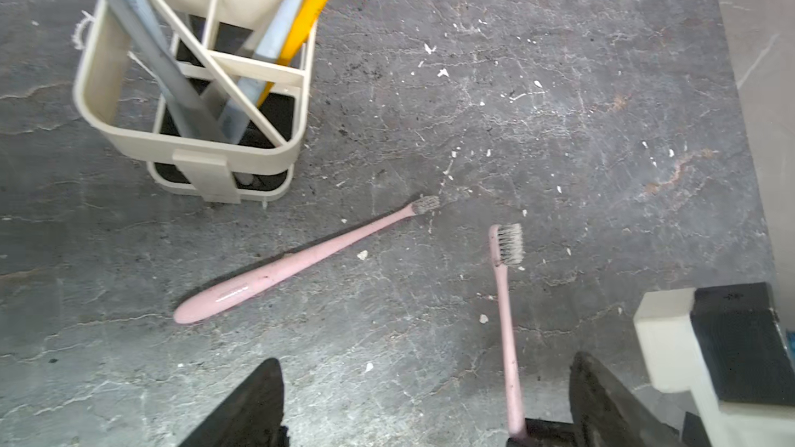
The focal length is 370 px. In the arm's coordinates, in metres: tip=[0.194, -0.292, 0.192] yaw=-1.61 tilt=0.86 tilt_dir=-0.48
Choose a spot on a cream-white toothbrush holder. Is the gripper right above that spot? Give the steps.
Cream-white toothbrush holder: pixel (189, 165)
Where the gripper would land: (310, 325)
Gap right in the image ≈ -0.072 m
Gap up in the image ≈ 0.070 m
Image right, in the arm's axes = (cos(yaw), sin(yaw)) = (cos(-1.61), sin(-1.61)) = (-0.039, -0.999)
Image up, in the arm's axes = (-sin(yaw), cos(yaw)) = (0.999, -0.039)
Move = gap right × image right + gap up × image up = -0.072 × (-0.039, -0.999) + 0.070 × (0.999, -0.039) = (0.073, 0.069) m
New position = tip + move = (0.194, -0.292) + (0.073, 0.069) = (0.267, -0.223) m
Length of the move = √(0.073² + 0.069²) = 0.100 m
Lined up (within 0.02 m)? 0.100 ≥ 0.02, so no
